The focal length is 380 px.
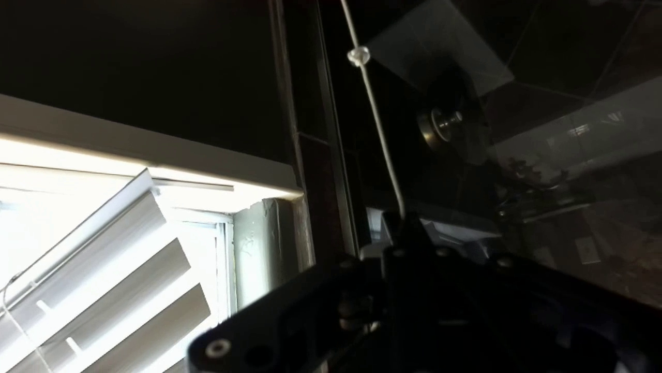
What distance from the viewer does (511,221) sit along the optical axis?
4.136 ft

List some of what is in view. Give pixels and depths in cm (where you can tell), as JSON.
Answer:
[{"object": "clear bead", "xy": [358, 56]}, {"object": "slats", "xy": [160, 270], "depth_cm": 40.3}, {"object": "thin string", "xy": [380, 129]}]

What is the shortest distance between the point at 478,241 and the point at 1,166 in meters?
1.07

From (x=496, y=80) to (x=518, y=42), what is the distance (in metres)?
0.12

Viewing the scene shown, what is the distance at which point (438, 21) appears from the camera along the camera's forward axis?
2.804ft

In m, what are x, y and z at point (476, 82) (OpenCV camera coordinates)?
(0.395, -0.295, 1.049)

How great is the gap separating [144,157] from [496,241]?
1031mm

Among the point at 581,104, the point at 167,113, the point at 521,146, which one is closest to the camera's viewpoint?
the point at 167,113

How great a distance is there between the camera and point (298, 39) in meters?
0.69

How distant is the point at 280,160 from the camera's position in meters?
0.57

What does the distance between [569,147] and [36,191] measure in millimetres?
1542

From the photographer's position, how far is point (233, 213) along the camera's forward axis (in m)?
0.59

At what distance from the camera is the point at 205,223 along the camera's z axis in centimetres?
56.6

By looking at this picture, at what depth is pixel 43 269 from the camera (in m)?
0.35

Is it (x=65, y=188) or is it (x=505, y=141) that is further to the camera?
(x=505, y=141)

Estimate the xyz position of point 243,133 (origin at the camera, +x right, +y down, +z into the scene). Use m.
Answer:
(-0.128, -0.078, 0.540)

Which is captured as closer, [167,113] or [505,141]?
[167,113]

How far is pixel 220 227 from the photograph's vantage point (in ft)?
1.91
